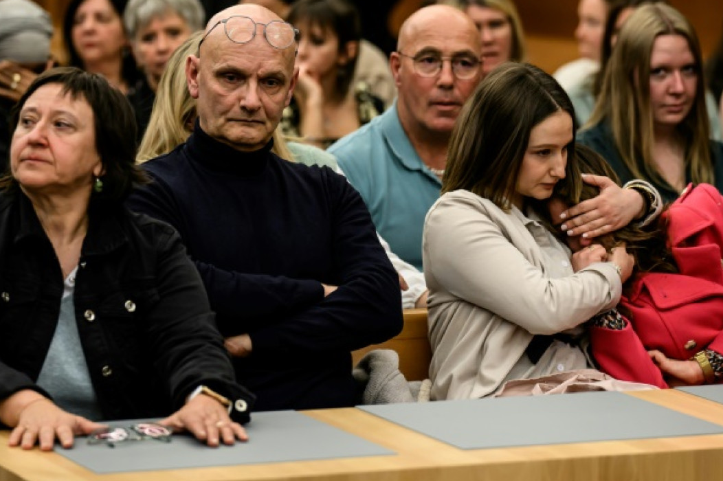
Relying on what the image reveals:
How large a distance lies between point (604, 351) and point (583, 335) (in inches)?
5.2

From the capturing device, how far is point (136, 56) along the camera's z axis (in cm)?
1038

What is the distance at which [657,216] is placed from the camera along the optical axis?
22.1 ft

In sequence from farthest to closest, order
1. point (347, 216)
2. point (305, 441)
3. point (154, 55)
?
point (154, 55) > point (347, 216) > point (305, 441)

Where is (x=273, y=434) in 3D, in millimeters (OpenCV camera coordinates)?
(-167, 371, 5090)

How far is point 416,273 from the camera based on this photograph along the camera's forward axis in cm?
742

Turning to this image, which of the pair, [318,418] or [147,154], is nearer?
[318,418]

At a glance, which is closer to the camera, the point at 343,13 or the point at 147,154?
the point at 147,154

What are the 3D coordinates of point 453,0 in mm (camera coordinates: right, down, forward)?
(381, -989, 10964)

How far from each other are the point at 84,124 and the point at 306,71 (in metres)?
5.02

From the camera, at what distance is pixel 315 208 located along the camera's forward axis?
20.6 feet

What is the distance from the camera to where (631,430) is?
5281 mm

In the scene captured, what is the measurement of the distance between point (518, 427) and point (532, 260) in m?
1.13

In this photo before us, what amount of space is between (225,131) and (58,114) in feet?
2.52

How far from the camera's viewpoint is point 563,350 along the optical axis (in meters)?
6.36

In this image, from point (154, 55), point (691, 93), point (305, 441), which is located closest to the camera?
point (305, 441)

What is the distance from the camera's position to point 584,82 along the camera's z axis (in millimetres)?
11077

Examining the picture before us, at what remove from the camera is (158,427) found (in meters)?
5.02

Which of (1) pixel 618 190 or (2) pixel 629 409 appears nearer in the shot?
(2) pixel 629 409

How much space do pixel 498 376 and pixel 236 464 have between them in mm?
1597

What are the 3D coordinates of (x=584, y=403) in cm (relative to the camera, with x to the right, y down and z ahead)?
(48, 35, 568)

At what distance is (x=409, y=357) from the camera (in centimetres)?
688

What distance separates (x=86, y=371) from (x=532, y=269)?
4.02ft
